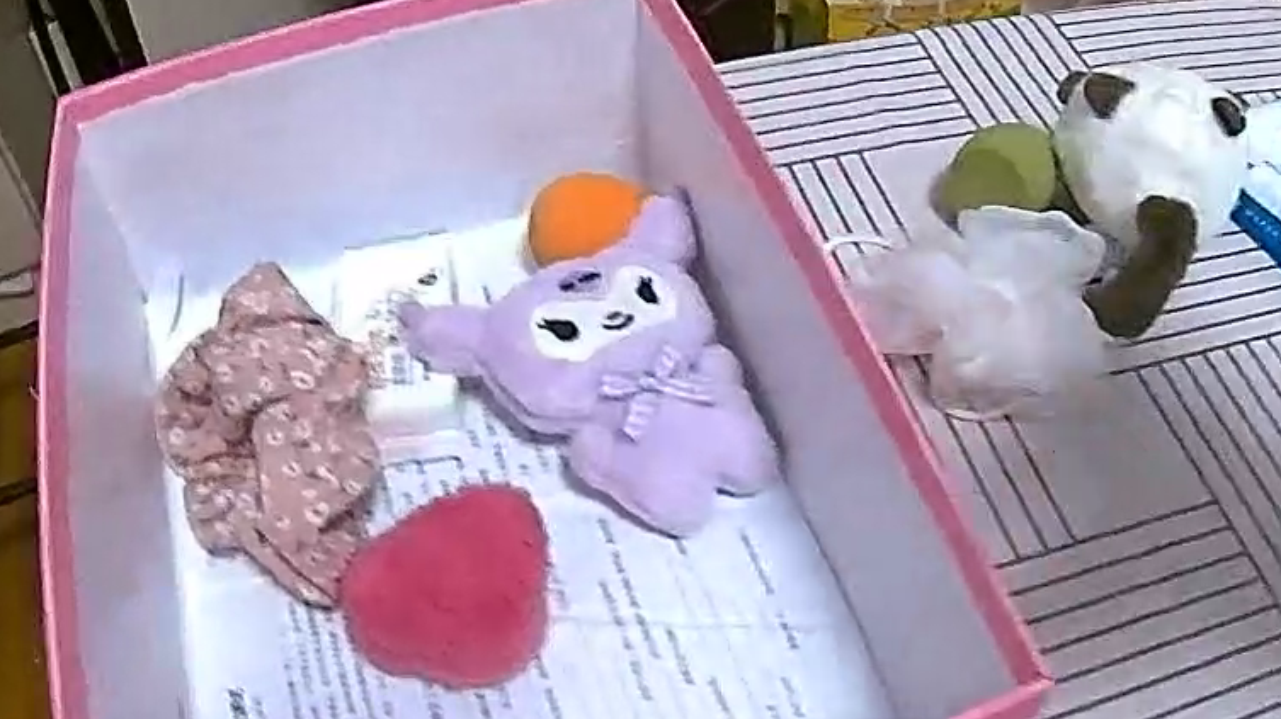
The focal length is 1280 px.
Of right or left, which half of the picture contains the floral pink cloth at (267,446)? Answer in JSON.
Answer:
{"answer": "left"}
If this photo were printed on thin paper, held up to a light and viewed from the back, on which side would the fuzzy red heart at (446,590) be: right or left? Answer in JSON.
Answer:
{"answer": "right"}
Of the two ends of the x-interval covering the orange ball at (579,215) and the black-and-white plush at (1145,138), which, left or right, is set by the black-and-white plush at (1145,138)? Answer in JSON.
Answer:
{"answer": "right"}
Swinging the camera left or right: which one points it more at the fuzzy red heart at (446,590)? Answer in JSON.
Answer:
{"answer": "left"}
